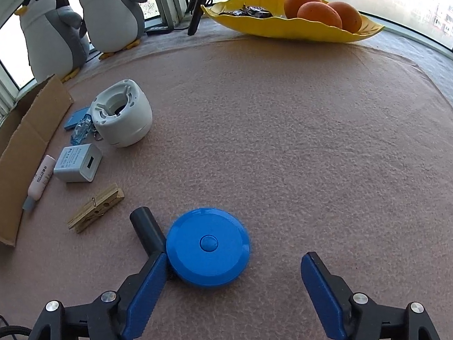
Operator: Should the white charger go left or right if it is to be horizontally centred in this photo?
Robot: right
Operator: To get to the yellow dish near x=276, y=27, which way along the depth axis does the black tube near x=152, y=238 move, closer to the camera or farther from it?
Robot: farther
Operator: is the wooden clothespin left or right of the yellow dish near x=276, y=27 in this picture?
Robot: left
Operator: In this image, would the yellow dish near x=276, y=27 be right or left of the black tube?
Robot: right
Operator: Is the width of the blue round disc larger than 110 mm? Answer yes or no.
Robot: no
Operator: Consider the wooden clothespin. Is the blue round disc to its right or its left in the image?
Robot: right
